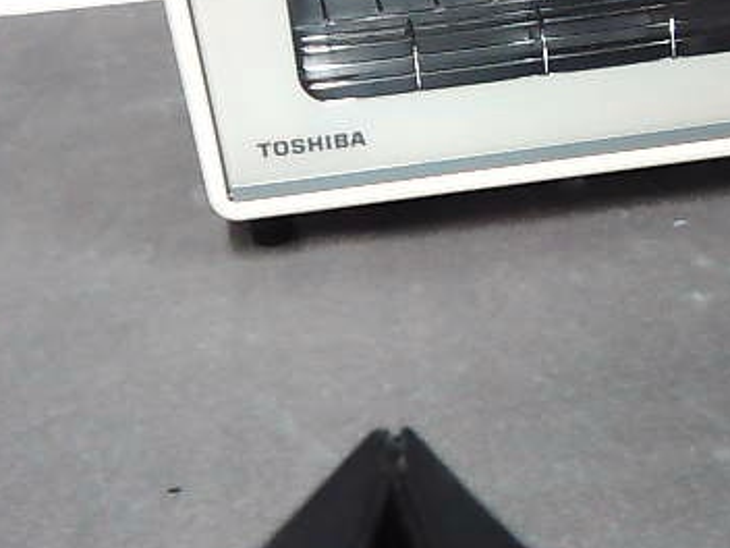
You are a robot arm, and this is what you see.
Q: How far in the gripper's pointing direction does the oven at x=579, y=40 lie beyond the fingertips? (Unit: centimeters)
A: ~25.5 centimetres
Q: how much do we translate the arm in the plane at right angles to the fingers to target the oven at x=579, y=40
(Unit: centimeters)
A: right 6.9 centimetres, up 2.8 centimetres
